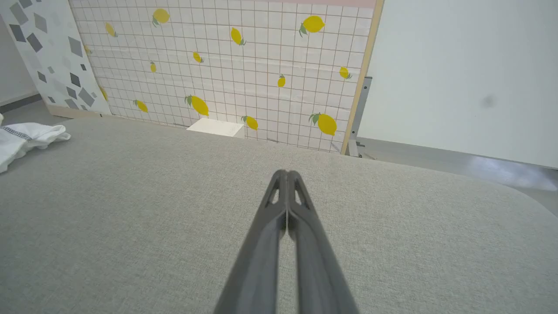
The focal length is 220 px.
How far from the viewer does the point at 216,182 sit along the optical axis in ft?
1.022

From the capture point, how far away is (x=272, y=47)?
30.79 inches

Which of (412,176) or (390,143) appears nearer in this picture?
(412,176)

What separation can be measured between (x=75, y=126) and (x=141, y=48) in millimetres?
613

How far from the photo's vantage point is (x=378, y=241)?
24.0cm

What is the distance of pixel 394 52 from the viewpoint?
83.2cm

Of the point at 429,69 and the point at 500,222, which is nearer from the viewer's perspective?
the point at 500,222

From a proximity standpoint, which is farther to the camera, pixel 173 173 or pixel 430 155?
pixel 430 155

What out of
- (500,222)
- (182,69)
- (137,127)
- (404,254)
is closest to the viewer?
(404,254)

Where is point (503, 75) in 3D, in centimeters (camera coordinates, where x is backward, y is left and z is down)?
(-77.6, -87.1, -31.3)

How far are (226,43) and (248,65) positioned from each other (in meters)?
0.112

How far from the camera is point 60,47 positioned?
39.37 inches

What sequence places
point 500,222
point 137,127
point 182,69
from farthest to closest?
point 182,69, point 137,127, point 500,222

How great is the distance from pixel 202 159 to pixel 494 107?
45.22 inches

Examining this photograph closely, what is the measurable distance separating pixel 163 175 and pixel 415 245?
0.346m

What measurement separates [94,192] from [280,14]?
734mm

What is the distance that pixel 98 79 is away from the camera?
41.69 inches

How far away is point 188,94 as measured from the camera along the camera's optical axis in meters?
0.984

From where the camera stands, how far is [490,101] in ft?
2.735

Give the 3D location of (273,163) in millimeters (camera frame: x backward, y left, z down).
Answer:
(-361, 7, 12)

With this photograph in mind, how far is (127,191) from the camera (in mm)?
287

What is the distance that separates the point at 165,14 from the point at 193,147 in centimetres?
73.0

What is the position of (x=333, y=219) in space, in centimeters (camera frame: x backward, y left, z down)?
(-26.4, -6.9, 7.8)
